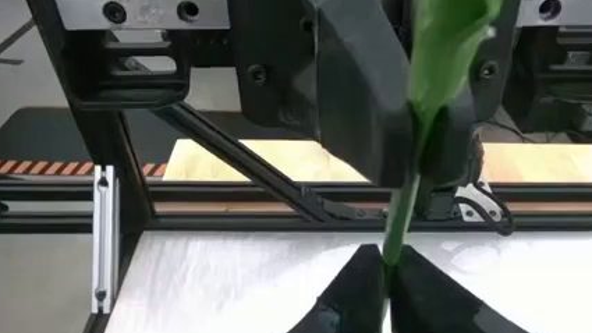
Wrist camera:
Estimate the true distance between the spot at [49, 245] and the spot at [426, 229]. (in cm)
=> 154 cm or so.
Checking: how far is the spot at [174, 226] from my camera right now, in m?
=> Maybe 0.56 m.
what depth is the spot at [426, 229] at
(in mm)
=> 538 mm.
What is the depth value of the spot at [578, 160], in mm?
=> Around 629 mm.
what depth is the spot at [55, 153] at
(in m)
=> It's about 2.04 m away.
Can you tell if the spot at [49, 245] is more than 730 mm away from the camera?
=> yes
